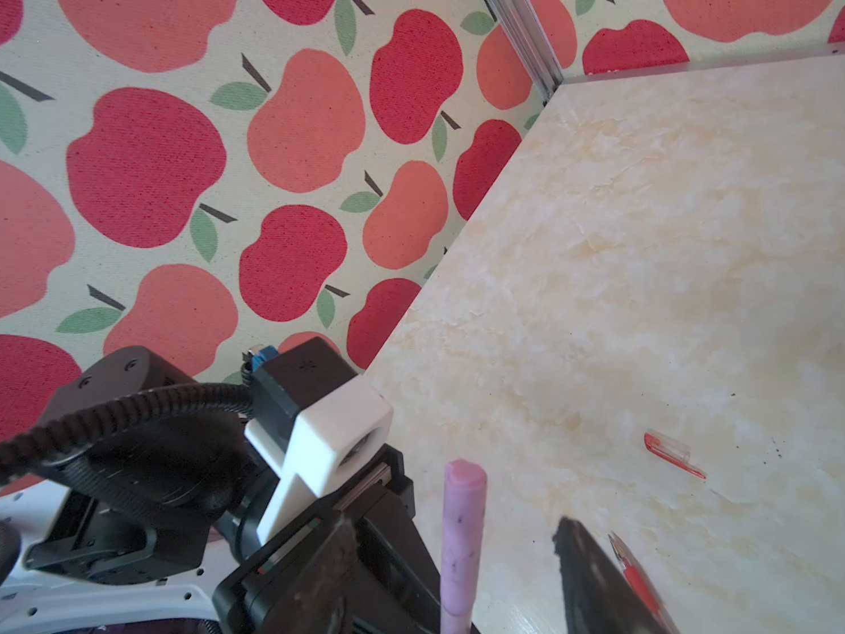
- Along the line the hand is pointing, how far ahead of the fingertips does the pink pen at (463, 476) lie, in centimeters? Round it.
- 2 cm ahead.
